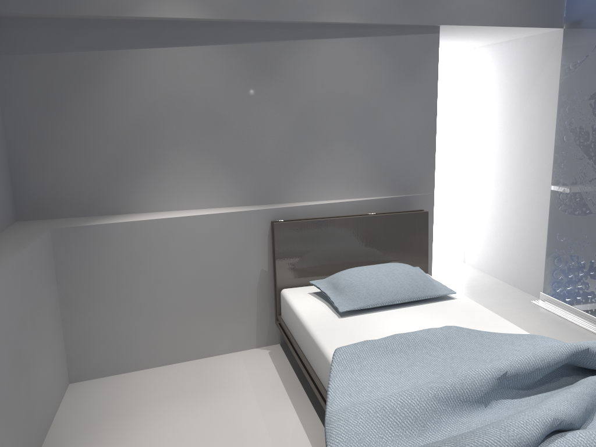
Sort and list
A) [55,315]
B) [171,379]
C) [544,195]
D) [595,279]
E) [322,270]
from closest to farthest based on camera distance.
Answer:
[55,315]
[171,379]
[322,270]
[595,279]
[544,195]

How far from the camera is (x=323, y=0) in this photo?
3.08 metres

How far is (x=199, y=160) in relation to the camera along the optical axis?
3.13 m

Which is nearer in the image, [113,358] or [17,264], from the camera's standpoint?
[17,264]

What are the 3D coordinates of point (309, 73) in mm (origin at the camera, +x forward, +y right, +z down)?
(3201, 74, -929)

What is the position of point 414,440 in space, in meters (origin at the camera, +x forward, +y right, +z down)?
(1.61, 0.36, 0.68)

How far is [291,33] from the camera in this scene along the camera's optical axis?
3123 mm

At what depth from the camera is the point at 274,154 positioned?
3.24 m

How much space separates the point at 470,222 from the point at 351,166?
78.4 inches

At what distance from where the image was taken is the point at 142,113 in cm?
300

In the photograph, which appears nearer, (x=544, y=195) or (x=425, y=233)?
(x=425, y=233)

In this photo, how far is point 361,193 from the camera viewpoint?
345 centimetres

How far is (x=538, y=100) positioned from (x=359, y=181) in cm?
161

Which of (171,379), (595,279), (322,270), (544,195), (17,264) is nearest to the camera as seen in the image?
(17,264)

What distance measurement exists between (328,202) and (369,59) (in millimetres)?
945

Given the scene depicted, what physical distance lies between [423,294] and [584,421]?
123cm

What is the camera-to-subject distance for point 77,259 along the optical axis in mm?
2809

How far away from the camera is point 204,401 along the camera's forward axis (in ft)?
8.89

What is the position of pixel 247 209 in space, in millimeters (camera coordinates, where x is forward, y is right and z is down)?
(3153, -311, -87)

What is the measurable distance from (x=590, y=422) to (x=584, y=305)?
2.17 m

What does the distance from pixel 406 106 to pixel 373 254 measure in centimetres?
100

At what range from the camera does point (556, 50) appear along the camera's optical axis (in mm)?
3673

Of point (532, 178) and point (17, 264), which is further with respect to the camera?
point (532, 178)
